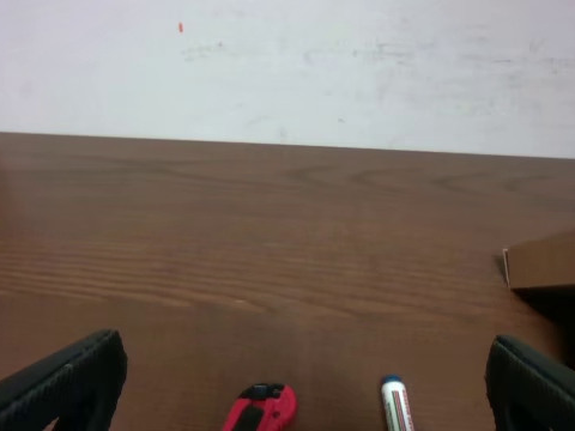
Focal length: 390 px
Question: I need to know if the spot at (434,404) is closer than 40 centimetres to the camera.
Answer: yes

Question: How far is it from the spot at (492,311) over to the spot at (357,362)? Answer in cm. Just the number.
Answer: 13.2

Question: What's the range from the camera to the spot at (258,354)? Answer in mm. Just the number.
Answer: 288

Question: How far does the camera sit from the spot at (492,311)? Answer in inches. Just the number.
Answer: 12.7

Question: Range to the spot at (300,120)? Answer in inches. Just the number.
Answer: 22.7

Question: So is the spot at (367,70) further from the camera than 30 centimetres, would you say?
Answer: yes

